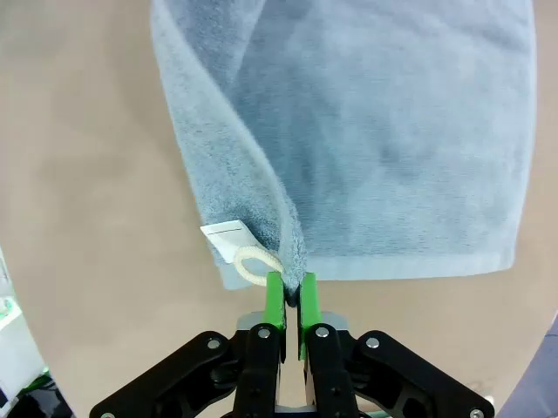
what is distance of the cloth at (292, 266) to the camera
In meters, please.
About 0.142m.
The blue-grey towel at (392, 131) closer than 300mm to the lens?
Yes.
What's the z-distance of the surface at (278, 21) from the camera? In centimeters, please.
About 17.1cm.
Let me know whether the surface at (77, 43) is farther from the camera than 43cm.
No.
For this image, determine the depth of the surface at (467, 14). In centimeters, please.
About 15.8cm.
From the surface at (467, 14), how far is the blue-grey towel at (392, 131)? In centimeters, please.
About 10.7cm.
